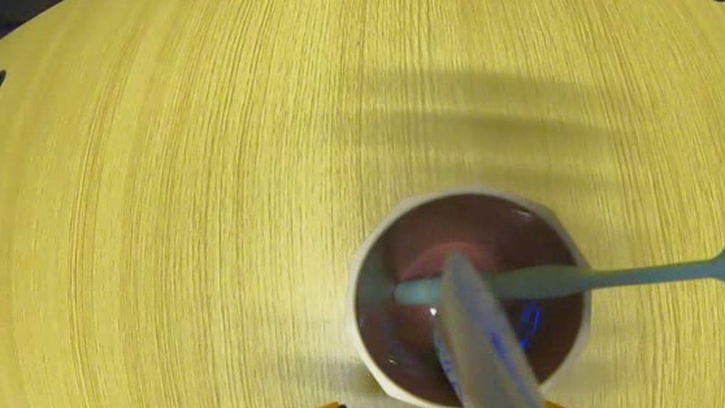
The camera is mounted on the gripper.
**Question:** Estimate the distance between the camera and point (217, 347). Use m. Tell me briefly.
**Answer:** 0.245m, roughly.

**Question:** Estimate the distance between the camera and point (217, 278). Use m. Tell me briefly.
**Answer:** 0.261m, roughly.

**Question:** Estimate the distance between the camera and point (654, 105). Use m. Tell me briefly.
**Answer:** 0.252m, roughly.

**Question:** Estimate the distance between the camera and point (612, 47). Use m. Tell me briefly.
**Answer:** 0.272m, roughly.

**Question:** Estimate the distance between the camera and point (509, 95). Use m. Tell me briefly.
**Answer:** 0.270m, roughly.

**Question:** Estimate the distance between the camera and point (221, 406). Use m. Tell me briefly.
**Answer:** 0.235m, roughly.

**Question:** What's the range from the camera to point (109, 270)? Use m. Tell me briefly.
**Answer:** Roughly 0.277m from the viewpoint.

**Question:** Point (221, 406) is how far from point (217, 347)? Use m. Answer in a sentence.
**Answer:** I'd say 0.046m.

